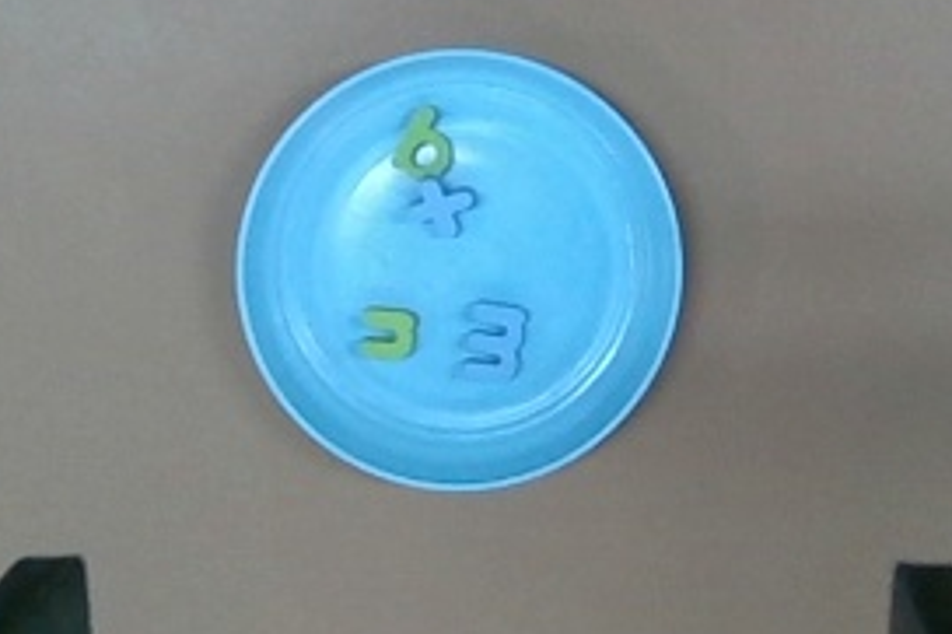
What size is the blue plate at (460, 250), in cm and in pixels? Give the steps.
Physical span: about 19.9 cm
Edges: (239, 269), (680, 269)
Span in pixels = 680 - 239 = 441 px
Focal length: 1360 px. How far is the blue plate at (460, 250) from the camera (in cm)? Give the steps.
Depth = focal length * physical span / span in pixels = 1360 * 19.9 / 441 = 61.4 cm
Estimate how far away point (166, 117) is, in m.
0.622
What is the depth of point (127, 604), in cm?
63.2
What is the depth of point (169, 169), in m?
0.623
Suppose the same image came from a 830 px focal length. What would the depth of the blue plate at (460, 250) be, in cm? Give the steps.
Depth = focal length * physical span / span in pixels = 830 * 19.9 / 441 = 37.5 cm
